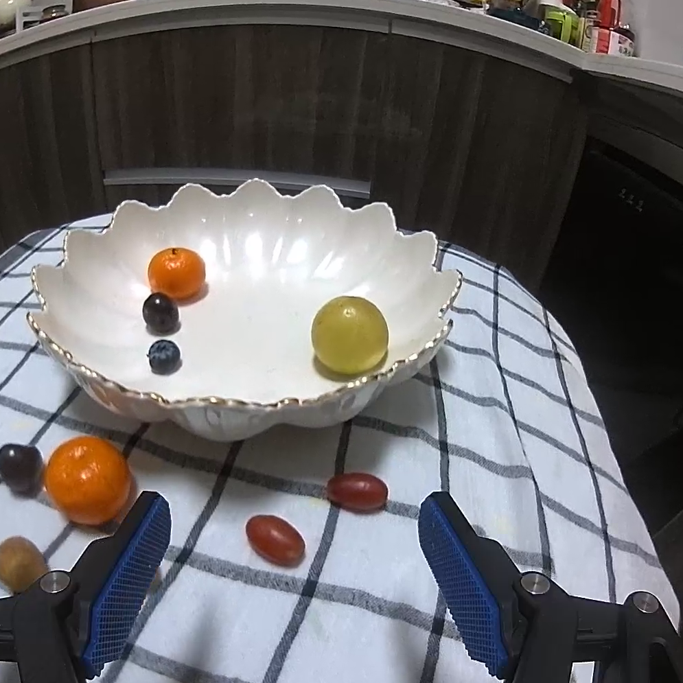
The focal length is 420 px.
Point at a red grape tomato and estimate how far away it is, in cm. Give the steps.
Location: (275, 540)
Edge pixels: (248, 519), (302, 562)
Apparent span = √((302 − 248)² + (562 − 519)²) = 69 px
Real span ≈ 3.1 cm
Depth = focal length × real span / apparent span = 420 × 3.1 / 69 = 18.9 cm
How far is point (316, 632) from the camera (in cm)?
15.7
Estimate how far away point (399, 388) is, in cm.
26.9
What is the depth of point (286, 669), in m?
0.145
